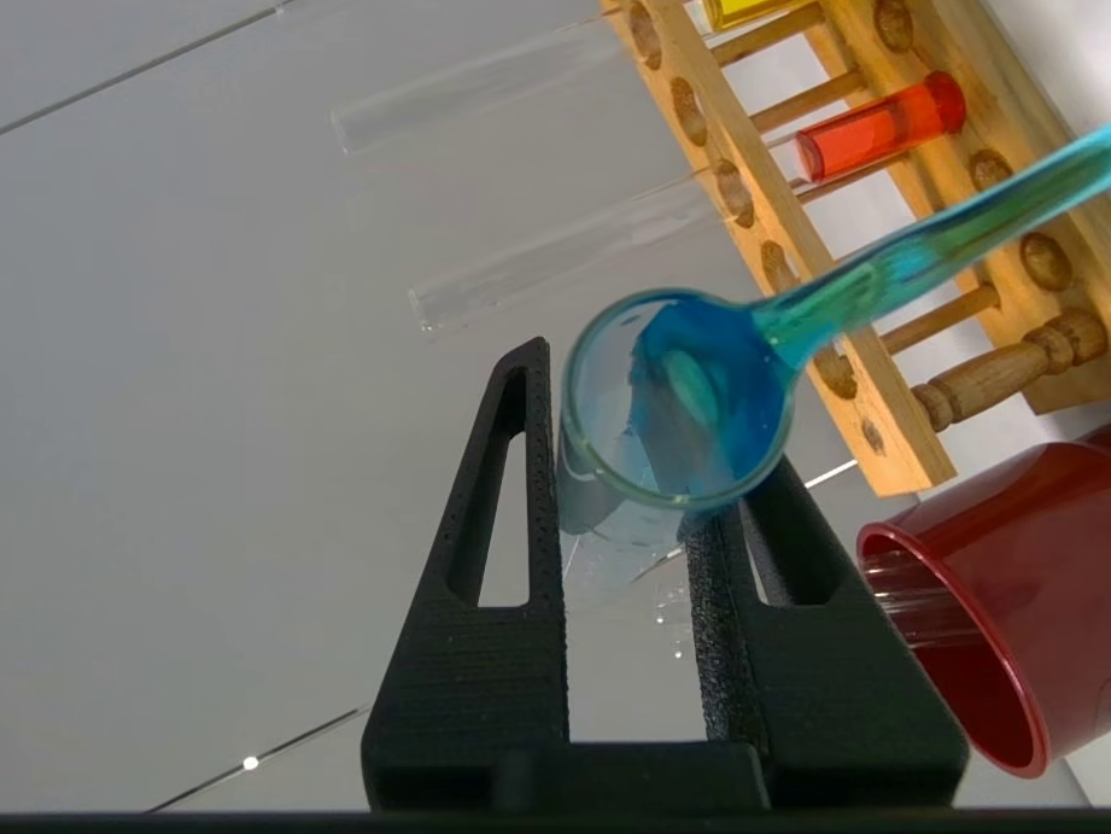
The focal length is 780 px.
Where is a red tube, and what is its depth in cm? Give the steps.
Position in the image: (873, 132)
Edges: (802, 157), (963, 94)
Span in the image = √((963 - 802)² + (157 - 94)²) = 173 px
Real span ≈ 5.3 cm
Depth = focal length × real span / span in the image = 780 × 5.3 / 173 = 23.9 cm
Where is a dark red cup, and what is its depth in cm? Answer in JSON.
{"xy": [1110, 552], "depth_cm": 21.2}
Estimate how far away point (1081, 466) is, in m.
0.230
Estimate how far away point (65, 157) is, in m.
0.461
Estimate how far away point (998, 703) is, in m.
0.253
